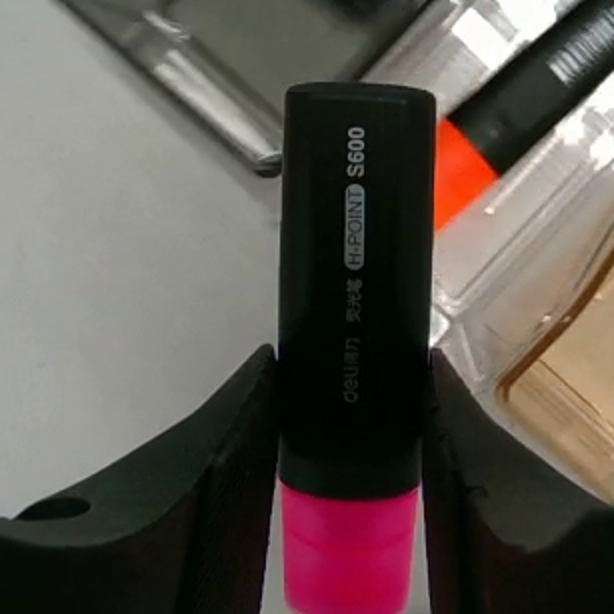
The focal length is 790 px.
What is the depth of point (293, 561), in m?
0.142
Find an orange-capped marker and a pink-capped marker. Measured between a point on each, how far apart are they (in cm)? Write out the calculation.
Orange-capped marker: pixel (537, 87), depth ≈ 24.1 cm
Pink-capped marker: pixel (357, 227), depth ≈ 12.3 cm
Gap across the image ≈ 7.2 cm
Depth gap = 24.1 − 12.3 = 11.8 cm
Distance = √(gap across the image² + depth gap²) = √(7.2² + 11.8²) = 13.8 cm
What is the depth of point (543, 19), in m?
0.261
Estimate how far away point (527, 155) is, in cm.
25.5
